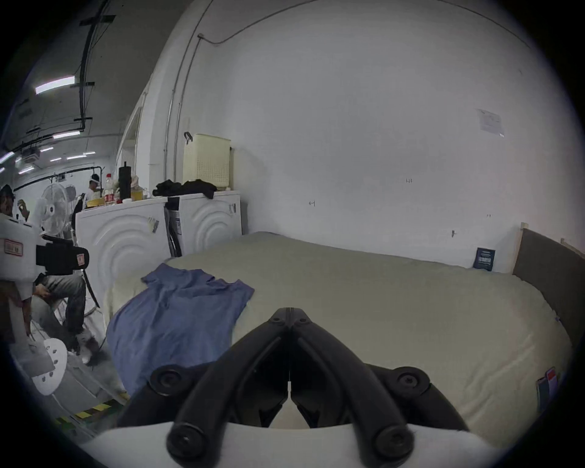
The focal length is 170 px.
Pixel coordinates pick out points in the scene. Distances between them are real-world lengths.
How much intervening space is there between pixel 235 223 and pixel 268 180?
45.2cm

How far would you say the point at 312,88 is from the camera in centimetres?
102.0

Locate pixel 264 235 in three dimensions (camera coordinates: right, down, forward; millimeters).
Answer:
(-228, 10, 1404)

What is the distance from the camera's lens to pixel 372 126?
0.907 m

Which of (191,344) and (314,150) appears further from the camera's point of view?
(314,150)

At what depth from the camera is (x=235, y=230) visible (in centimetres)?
141.7

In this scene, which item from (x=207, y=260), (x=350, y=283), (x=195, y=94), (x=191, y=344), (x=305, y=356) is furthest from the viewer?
(x=195, y=94)

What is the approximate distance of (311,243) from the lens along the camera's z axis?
4.009ft

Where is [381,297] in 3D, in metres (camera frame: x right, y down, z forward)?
(0.320, 0.228, 0.549)

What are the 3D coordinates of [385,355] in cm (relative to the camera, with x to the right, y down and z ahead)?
(22.1, 28.6, 30.7)

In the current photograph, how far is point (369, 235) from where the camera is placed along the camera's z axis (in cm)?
108.5

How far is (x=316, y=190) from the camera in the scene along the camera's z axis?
1.214 meters

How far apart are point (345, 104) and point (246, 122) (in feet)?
3.051

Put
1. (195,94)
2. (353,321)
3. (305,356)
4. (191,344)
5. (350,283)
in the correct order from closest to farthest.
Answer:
(305,356)
(191,344)
(353,321)
(350,283)
(195,94)

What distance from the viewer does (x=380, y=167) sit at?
954mm

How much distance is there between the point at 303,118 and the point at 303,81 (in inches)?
14.27

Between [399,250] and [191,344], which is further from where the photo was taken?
[399,250]

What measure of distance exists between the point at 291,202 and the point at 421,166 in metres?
0.966

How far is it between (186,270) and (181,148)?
5.447 ft

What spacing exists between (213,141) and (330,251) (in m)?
1.312

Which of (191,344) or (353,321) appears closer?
(191,344)

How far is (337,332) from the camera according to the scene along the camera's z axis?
1.329 feet

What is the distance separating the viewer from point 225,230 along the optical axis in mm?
1308
